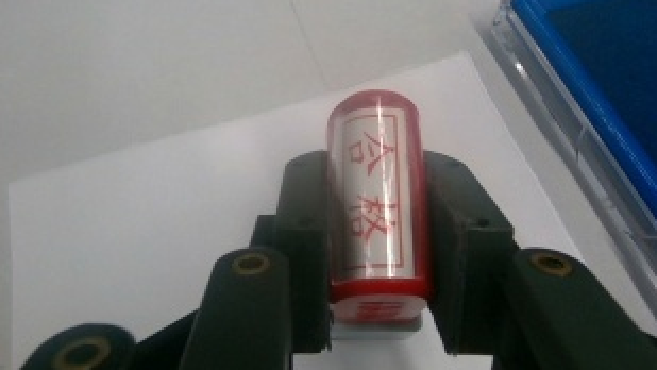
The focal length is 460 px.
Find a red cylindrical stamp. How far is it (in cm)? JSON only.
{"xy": [377, 171], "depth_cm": 8.3}
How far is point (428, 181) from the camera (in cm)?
8.8
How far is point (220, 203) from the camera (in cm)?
13.4
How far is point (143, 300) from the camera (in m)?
0.122
